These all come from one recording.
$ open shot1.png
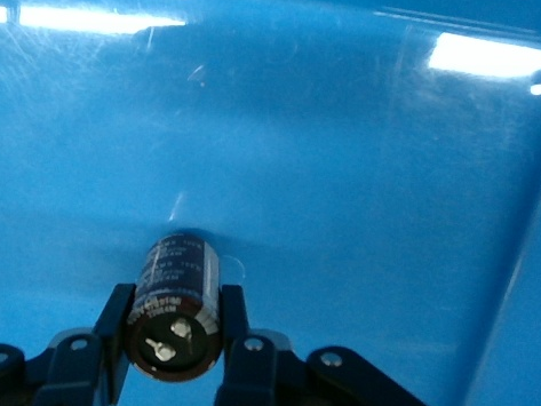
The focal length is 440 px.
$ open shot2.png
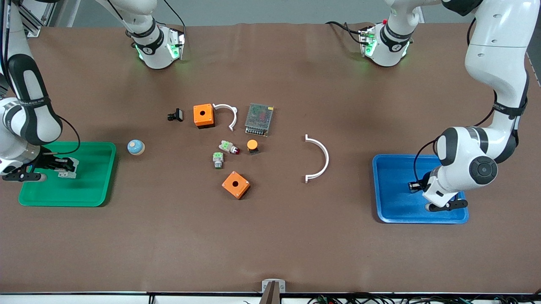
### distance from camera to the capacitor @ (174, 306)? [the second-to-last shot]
0.128 meters.

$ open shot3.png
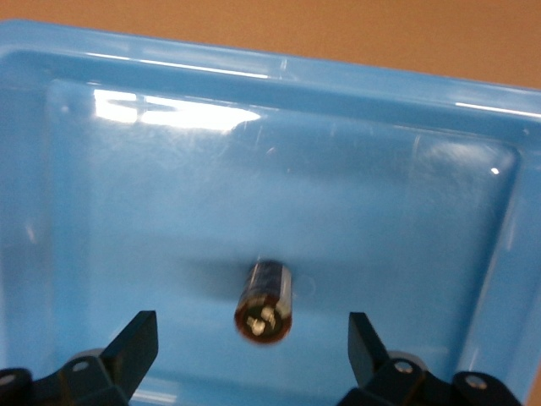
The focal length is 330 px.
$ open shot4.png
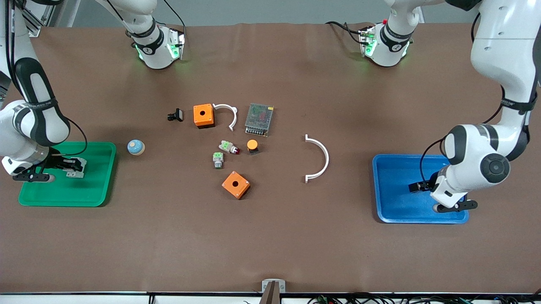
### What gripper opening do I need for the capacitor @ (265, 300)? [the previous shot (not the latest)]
0.027 meters.

